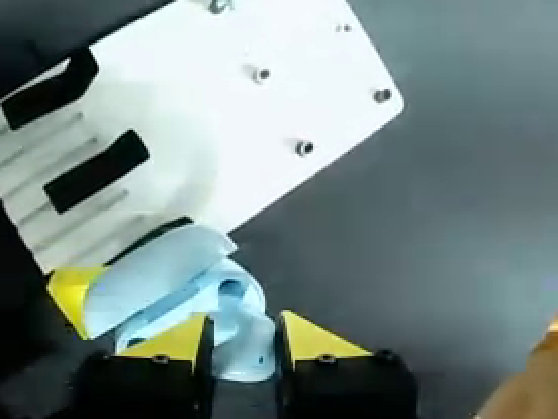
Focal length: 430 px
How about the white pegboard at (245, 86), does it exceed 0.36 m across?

No

